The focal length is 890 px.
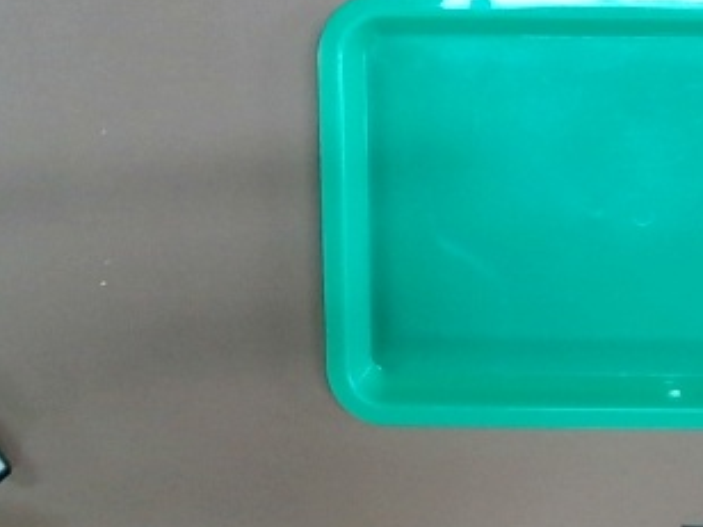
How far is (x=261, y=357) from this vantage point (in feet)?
1.939

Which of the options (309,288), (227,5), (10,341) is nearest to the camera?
(227,5)

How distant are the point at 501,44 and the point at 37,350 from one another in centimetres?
36.0

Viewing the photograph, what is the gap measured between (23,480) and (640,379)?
42.0cm

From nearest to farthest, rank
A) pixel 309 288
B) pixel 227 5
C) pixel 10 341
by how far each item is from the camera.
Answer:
pixel 227 5 < pixel 309 288 < pixel 10 341

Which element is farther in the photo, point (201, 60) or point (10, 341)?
point (10, 341)

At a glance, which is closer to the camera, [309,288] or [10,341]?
[309,288]

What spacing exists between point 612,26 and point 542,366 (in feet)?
0.715

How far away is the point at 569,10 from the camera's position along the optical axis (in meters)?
0.484

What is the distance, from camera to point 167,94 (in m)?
0.556

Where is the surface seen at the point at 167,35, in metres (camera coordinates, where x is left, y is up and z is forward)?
(0.109, 0.138, 0.547)

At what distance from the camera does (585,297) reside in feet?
1.793

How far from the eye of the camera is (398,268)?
561mm

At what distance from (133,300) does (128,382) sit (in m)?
0.057

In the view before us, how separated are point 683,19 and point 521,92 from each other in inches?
4.06

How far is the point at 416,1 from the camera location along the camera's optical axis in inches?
19.53

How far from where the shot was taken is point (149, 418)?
615mm

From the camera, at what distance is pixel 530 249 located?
21.43 inches

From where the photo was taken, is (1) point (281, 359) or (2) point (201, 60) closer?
(2) point (201, 60)

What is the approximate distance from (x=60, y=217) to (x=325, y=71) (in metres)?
0.200

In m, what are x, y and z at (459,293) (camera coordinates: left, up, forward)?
(-0.069, -0.019, 0.559)

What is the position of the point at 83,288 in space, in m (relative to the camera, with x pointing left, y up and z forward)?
(0.170, -0.015, 0.599)

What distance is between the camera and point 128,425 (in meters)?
0.618
